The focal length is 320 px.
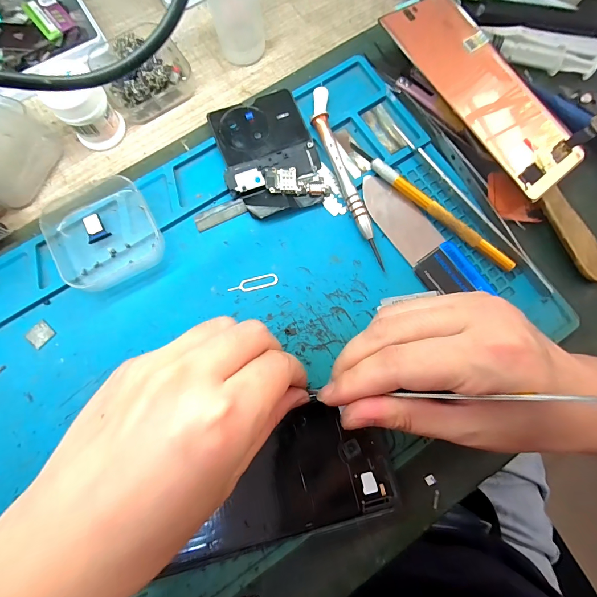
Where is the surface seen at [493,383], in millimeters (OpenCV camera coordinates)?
(78, 34, 130)

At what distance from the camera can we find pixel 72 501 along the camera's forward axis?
0.365ft

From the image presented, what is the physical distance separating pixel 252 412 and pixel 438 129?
0.754ft

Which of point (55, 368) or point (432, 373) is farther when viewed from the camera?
point (55, 368)

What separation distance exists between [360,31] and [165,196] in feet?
0.671

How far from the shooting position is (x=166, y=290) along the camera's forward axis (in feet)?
0.696

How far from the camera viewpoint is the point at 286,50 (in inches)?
10.11

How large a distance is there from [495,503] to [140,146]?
0.533 metres

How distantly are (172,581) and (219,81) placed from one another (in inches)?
13.10

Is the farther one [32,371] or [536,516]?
[536,516]

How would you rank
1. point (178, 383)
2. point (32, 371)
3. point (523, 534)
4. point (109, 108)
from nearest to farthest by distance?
1. point (178, 383)
2. point (32, 371)
3. point (109, 108)
4. point (523, 534)

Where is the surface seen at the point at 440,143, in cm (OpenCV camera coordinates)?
(10.2, -11.1, 23.2)

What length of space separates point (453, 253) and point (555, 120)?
124 millimetres

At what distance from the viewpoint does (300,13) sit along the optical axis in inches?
10.38

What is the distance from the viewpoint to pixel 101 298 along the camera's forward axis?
0.691ft

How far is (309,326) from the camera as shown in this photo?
0.689 ft

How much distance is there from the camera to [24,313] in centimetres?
20.9

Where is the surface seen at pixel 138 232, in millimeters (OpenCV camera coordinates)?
(-107, -44, 217)

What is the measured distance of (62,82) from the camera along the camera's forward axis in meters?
0.114

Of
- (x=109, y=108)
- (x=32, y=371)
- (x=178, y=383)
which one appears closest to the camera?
(x=178, y=383)

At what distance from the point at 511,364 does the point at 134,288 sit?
8.33 inches

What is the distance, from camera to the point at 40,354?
0.203 m

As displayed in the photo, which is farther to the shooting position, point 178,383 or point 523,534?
point 523,534
